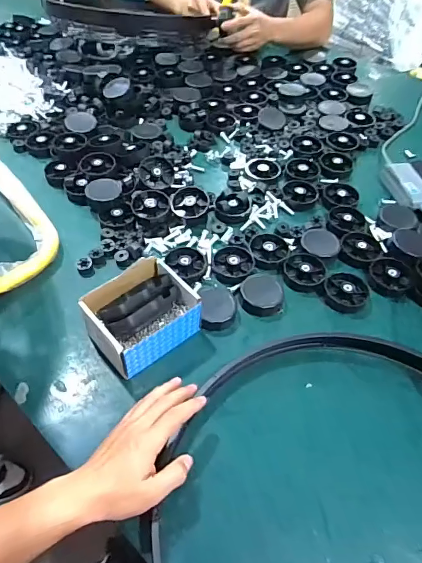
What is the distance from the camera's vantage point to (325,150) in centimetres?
86.3

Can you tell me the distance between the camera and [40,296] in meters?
0.624

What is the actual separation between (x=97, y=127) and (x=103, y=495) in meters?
0.737

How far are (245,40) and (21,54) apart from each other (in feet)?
1.987

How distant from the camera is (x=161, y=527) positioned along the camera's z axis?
1.398ft

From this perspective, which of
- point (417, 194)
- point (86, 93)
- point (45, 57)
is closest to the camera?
point (417, 194)

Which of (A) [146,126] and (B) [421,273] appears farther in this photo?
(A) [146,126]

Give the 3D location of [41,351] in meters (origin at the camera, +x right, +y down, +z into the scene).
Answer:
(-0.240, 0.100, 0.568)

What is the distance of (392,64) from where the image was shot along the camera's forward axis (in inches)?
75.15

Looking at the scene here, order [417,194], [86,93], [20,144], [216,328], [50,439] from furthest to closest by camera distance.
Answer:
1. [86,93]
2. [20,144]
3. [417,194]
4. [216,328]
5. [50,439]

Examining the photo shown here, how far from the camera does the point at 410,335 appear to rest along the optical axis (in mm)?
604

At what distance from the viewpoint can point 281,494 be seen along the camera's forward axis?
46.4cm

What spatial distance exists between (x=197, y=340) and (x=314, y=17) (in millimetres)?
1072

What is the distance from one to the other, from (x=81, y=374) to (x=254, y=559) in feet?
0.980

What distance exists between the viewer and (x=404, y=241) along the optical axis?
2.287 ft

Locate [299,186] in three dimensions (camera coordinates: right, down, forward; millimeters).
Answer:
(166, -181, 787)

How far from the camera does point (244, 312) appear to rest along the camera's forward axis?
2.038 feet

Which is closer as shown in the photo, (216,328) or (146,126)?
(216,328)

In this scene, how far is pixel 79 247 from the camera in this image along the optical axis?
699mm

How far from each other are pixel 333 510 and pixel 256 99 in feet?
2.909

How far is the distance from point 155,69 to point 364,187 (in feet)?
1.976

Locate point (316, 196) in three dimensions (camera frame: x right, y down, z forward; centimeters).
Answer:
(19.8, -16.0, 78.5)

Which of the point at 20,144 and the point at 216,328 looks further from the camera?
the point at 20,144
